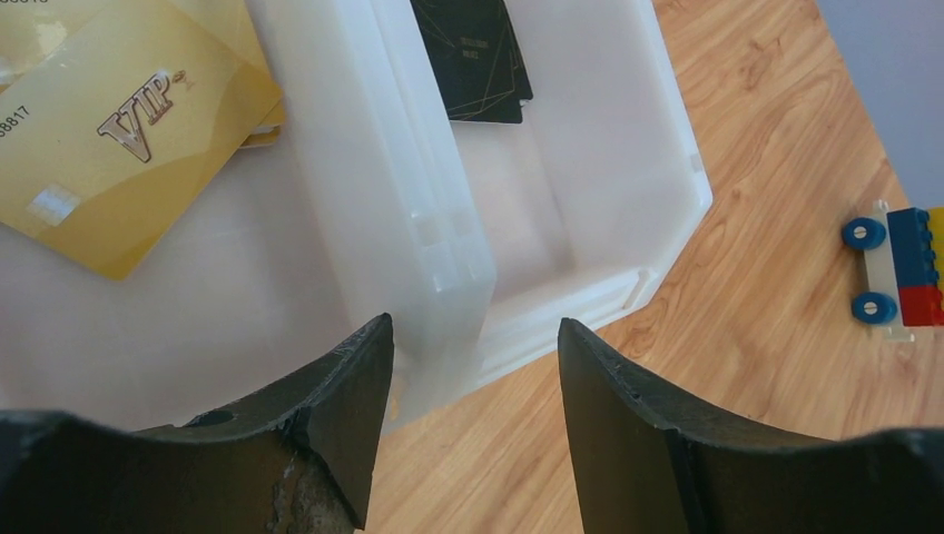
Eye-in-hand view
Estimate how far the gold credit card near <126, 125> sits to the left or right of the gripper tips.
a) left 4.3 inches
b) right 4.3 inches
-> a) left 4.3 inches
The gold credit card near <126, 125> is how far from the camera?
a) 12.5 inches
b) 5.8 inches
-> b) 5.8 inches
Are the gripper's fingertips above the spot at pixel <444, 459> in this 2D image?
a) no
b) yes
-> b) yes
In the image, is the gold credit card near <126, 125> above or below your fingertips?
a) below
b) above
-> b) above
